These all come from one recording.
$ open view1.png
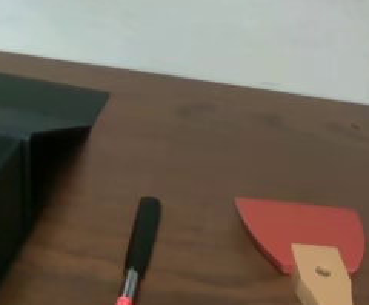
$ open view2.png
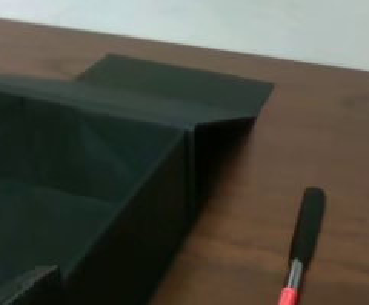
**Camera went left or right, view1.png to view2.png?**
left

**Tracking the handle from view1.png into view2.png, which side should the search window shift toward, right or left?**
right

